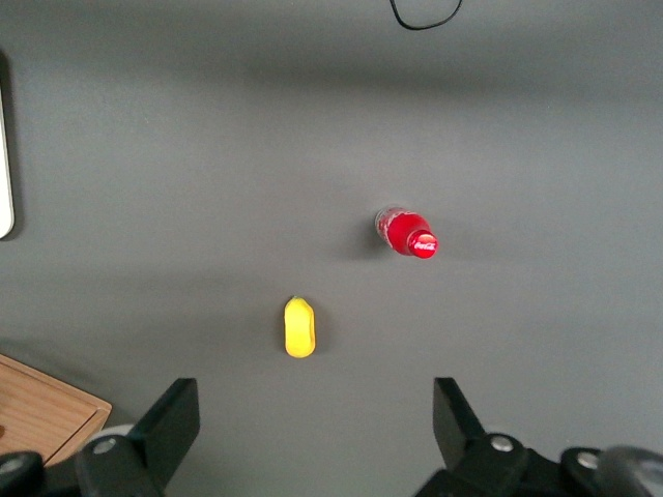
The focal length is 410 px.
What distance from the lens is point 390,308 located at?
2.029 feet

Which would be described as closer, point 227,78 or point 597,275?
point 227,78

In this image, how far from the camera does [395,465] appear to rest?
2.219ft

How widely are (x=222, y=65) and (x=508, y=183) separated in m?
0.426

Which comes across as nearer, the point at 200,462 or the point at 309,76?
the point at 309,76

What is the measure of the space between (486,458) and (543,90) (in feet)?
1.956

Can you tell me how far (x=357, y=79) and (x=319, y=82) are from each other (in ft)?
0.171

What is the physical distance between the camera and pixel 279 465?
663mm

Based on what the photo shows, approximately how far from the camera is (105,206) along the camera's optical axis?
0.571 m

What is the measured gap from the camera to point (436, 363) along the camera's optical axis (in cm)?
64.4

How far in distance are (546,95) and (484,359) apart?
398 millimetres

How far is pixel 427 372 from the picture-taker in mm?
652

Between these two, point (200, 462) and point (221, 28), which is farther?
point (200, 462)

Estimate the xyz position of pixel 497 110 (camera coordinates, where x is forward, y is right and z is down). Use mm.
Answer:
(574, 222, -188)

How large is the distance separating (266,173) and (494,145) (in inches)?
12.73

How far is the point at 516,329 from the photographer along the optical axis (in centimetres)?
63.7

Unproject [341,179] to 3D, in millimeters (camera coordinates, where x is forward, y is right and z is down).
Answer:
(579, 5, -93)

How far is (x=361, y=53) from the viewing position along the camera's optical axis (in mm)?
550

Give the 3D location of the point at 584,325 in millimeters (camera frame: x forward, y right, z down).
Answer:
(644, 384, 125)

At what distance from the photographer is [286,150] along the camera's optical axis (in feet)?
1.866

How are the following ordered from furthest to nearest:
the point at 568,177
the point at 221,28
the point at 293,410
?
the point at 293,410, the point at 568,177, the point at 221,28

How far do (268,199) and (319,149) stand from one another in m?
0.099

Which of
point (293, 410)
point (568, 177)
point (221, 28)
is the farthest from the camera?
point (293, 410)
